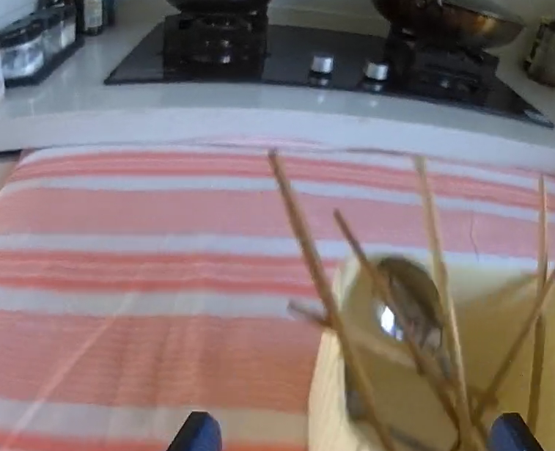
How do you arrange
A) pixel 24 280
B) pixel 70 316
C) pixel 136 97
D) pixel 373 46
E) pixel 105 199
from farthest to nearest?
pixel 373 46
pixel 136 97
pixel 105 199
pixel 24 280
pixel 70 316

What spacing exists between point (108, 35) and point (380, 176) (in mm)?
688

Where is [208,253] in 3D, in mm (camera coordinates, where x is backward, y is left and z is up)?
(-420, 64, -25)

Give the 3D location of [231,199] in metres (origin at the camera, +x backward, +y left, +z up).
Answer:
(-0.496, 0.051, 0.029)

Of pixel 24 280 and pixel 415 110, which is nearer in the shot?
pixel 24 280

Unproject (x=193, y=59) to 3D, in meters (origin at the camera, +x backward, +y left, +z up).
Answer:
(-0.715, 0.146, 0.278)

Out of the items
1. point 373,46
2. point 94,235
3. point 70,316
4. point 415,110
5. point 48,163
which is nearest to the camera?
point 70,316

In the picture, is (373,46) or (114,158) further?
(373,46)

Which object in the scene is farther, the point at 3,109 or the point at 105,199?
the point at 3,109

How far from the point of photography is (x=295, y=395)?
12.03 inches

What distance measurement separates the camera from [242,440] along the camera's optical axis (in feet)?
0.898

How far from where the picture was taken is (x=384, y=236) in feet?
1.527

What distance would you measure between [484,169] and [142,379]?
0.546 metres

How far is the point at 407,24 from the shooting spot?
0.736 m

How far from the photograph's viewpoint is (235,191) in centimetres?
50.8

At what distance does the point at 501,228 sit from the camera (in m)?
0.503

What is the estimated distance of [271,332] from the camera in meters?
0.351

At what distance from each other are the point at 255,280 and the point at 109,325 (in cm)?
13.2

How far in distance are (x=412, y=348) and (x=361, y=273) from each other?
5.0cm

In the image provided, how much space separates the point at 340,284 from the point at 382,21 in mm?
991

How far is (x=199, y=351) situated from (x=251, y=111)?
341mm

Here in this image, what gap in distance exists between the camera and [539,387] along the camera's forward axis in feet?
0.777

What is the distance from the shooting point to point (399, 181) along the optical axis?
56.2 cm
